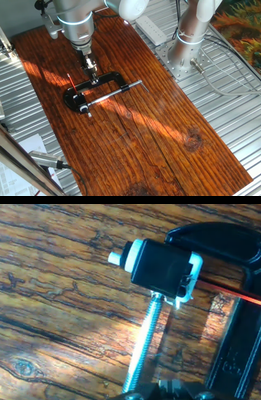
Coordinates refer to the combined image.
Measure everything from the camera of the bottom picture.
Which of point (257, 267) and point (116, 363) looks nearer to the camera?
point (257, 267)

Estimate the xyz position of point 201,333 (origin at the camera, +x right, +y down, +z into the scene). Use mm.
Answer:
(79, 36, 416)

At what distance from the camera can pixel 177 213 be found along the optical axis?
15.65 inches

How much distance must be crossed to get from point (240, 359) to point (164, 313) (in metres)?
0.10

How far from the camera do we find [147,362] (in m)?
0.43

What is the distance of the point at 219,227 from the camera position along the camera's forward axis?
377 mm

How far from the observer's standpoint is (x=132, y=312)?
0.42 meters

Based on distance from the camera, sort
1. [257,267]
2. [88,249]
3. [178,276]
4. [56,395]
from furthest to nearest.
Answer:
[56,395] > [88,249] > [257,267] > [178,276]

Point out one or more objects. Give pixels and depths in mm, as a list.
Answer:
- black C-clamp (241, 317): 397 mm
- wooden table (35, 237): 426 mm
- pencil sharpener (159, 267): 329 mm
- red pencil (257, 301): 342 mm

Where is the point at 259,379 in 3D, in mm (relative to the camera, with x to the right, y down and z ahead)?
(145, 88, 415)

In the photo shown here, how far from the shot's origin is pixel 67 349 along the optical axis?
0.44 metres

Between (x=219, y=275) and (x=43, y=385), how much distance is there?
0.24 m

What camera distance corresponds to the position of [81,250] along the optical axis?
16.58 inches

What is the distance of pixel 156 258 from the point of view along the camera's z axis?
32.9cm

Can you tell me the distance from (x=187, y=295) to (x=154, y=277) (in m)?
0.03

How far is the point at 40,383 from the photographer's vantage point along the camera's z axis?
0.46m

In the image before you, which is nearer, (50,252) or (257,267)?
(257,267)

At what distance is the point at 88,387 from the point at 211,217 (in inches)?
9.43
